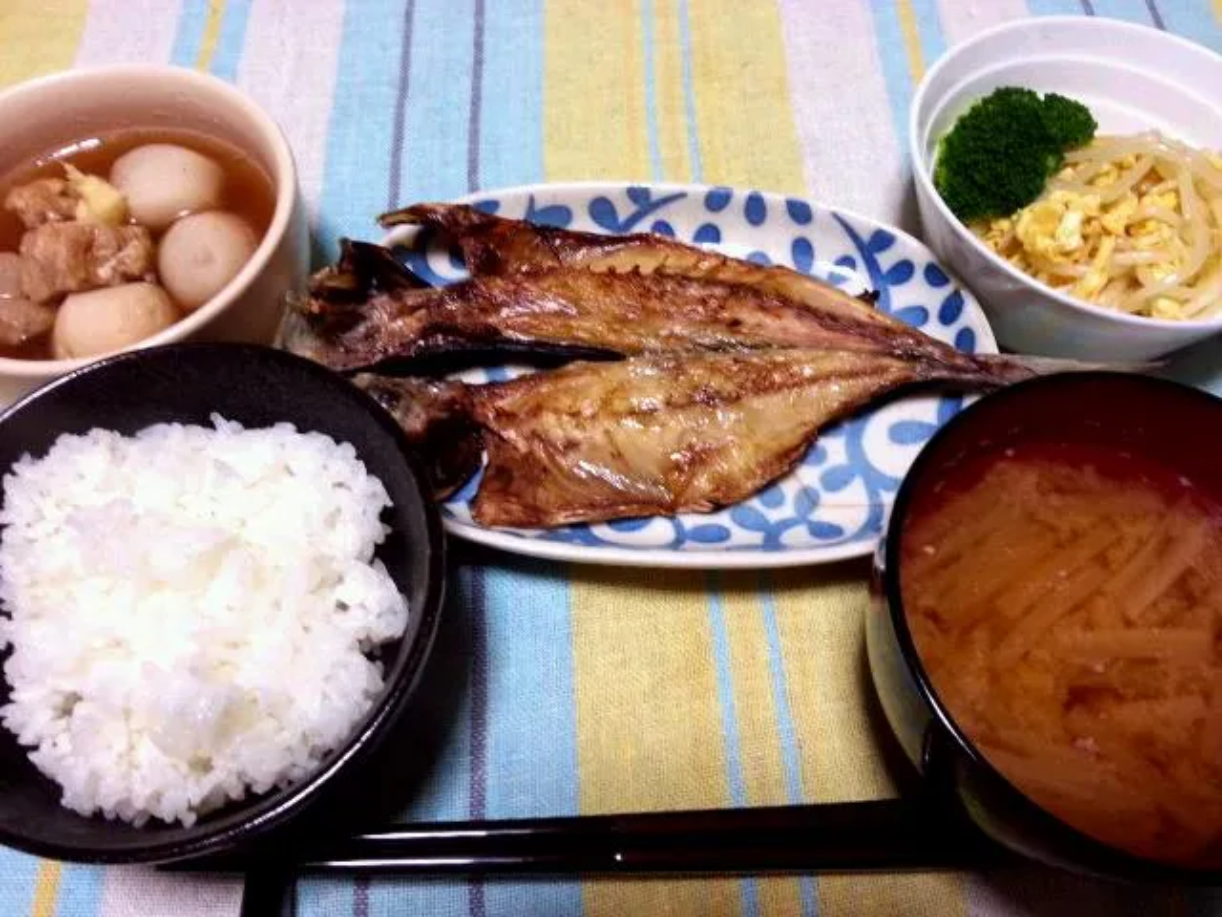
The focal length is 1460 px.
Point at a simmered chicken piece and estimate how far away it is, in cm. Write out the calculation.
Location: (83, 258)
Edge pixels: (23, 264), (151, 249)
Size in pixels = √((151 − 23)² + (264 − 249)²) = 129 px
Physical size ≈ 3.7 cm
Depth = focal length × physical size ÷ size in pixels = 1460 × 3.7 ÷ 129 = 41.9 cm
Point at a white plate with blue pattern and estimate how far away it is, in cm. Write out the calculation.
Location: (837, 459)
Edge pixels: (384, 241), (928, 436)
Size in pixels = √((928 − 384)² + (436 − 241)²) = 578 px
Physical size ≈ 18.0 cm
Depth = focal length × physical size ÷ size in pixels = 1460 × 18.0 ÷ 578 = 45.5 cm
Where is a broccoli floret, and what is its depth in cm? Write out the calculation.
Location: (1007, 151)
Edge pixels: (942, 195), (1077, 102)
Size in pixels = √((1077 − 942)² + (195 − 102)²) = 164 px
Physical size ≈ 5.2 cm
Depth = focal length × physical size ÷ size in pixels = 1460 × 5.2 ÷ 164 = 46.3 cm
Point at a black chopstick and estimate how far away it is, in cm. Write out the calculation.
Location: (650, 847)
Edge pixels: (174, 864), (982, 835)
Size in pixels = √((982 − 174)² + (864 − 835)²) = 809 px
Physical size ≈ 20.1 cm
Depth = focal length × physical size ÷ size in pixels = 1460 × 20.1 ÷ 809 = 36.3 cm
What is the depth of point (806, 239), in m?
0.49
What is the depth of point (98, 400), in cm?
37.4
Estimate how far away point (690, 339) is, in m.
0.45
